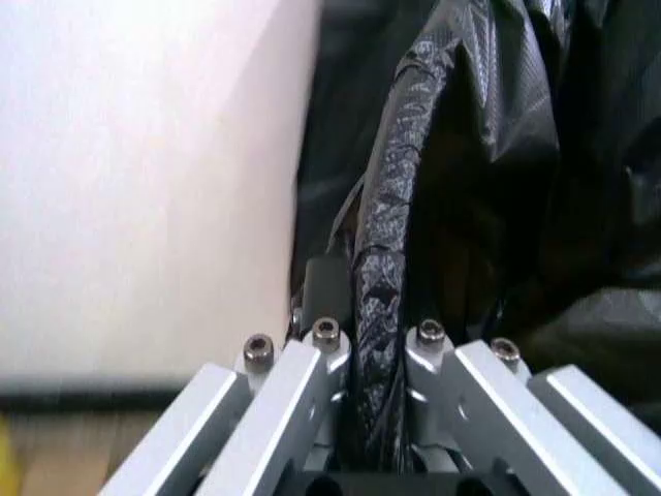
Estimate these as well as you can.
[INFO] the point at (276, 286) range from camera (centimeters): 42
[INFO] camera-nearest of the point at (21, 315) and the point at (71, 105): point at (71, 105)
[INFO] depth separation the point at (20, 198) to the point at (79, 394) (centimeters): 9
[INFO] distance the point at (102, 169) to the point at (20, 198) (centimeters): 8
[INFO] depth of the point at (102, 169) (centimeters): 33
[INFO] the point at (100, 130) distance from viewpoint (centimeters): 31
